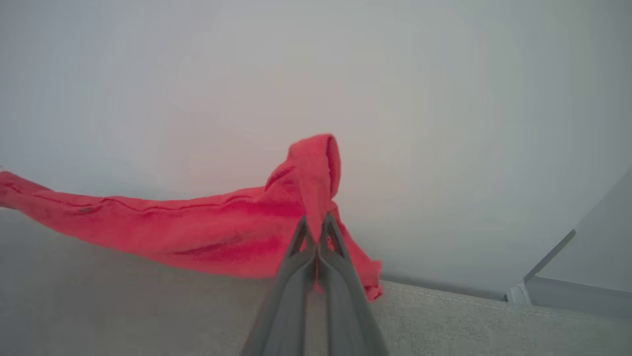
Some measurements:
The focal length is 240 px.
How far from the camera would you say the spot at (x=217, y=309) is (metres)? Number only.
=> 0.230
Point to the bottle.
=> no bottle in this image
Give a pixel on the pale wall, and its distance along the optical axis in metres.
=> (x=395, y=99), 0.232 m
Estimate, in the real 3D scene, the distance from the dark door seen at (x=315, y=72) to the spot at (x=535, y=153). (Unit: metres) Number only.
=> can't see any dark door
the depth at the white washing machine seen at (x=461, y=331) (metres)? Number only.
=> can't see any white washing machine
